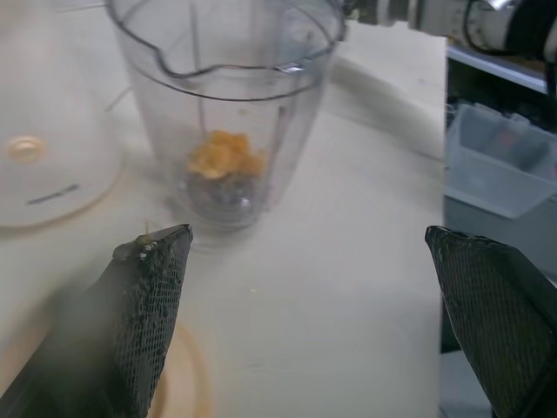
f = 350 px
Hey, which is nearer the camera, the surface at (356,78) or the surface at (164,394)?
the surface at (164,394)

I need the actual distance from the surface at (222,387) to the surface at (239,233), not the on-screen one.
12.2 cm

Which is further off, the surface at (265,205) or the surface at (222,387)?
the surface at (265,205)

